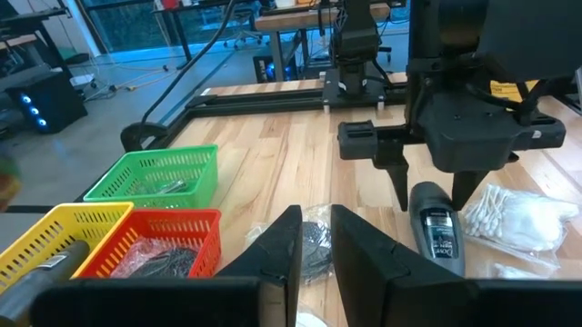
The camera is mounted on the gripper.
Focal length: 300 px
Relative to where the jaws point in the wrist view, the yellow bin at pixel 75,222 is 13.5 centimetres down.
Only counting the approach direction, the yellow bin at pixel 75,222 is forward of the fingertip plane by 22.3 centimetres.
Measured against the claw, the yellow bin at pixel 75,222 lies left.
